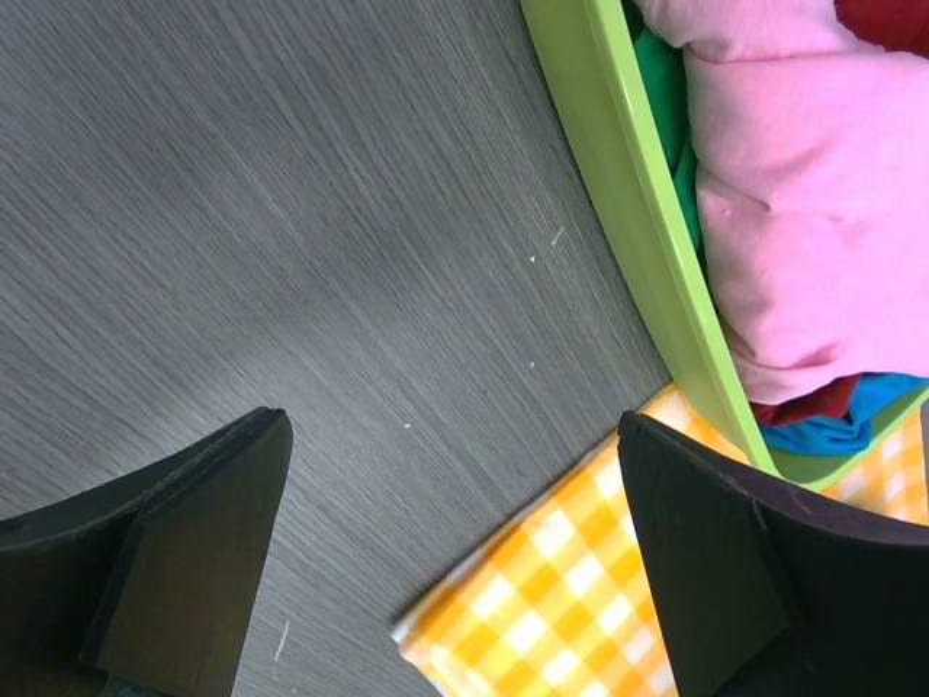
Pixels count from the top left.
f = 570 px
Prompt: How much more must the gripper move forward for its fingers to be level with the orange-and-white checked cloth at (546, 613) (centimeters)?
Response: 2.1 cm more.

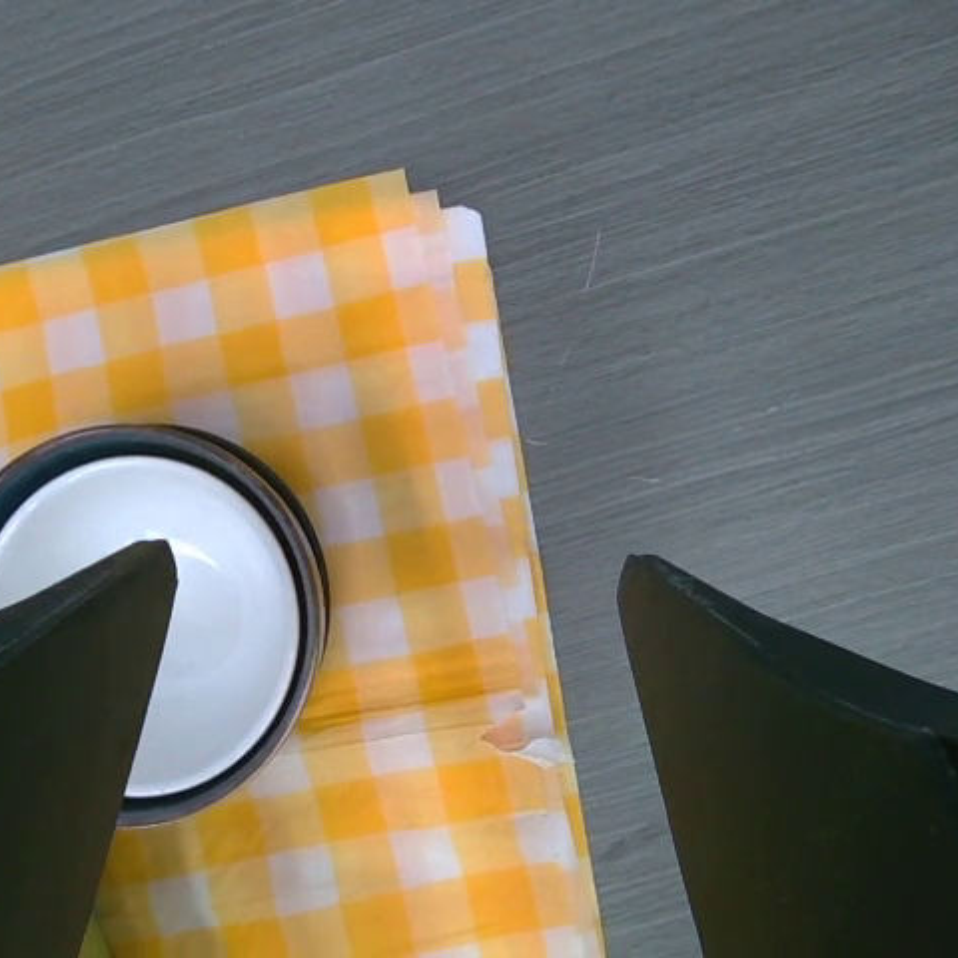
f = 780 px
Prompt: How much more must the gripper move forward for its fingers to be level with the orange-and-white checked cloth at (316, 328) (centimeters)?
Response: 18.2 cm more.

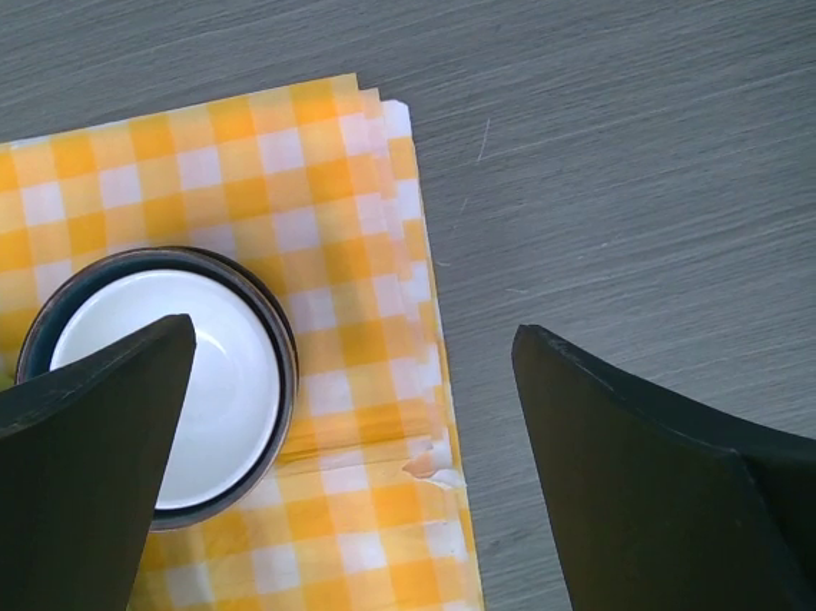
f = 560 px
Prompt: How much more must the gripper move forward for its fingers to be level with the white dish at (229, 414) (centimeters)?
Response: 4.5 cm more.

